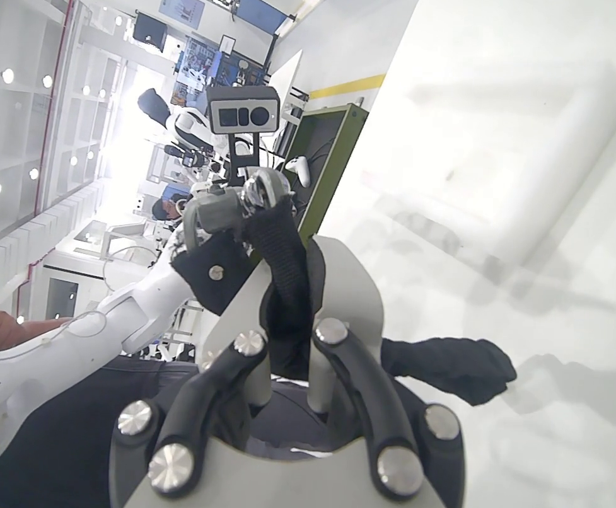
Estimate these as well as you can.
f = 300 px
> Could you check which is nearer to the camera, the lock near (260, 191) or the table near (519, 230)?
The lock
> whether the point at (236, 385) is farther from the viewer than the point at (418, 9)
No
> what depth is the point at (20, 249) at
No need to be exact.
423 centimetres
> Say the depth of the point at (234, 117). No need to be exact.
28 centimetres
> Which one is farther, camera-wise: the point at (591, 253) or the point at (152, 23)?
The point at (152, 23)
